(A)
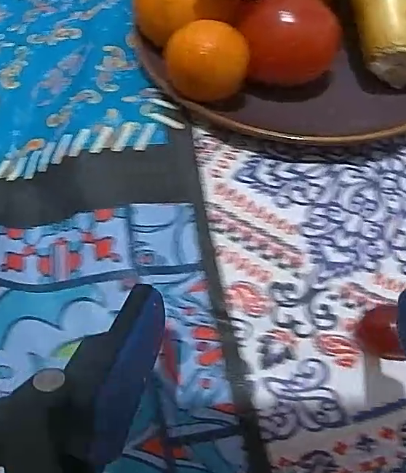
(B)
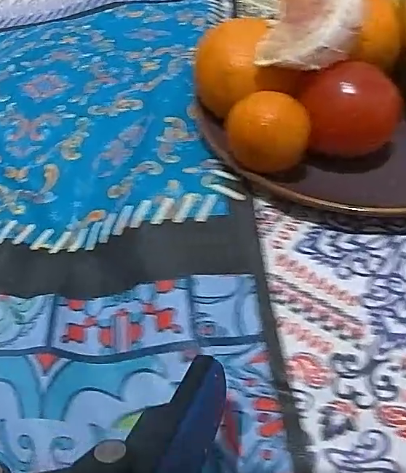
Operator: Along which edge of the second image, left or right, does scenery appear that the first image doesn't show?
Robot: Left
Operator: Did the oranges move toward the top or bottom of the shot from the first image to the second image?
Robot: Bottom
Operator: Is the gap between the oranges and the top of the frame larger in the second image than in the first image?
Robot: Yes
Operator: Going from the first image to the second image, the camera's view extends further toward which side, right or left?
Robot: Left
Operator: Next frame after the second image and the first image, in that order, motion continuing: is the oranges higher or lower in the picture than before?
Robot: Higher
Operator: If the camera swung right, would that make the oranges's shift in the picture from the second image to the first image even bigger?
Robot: Yes
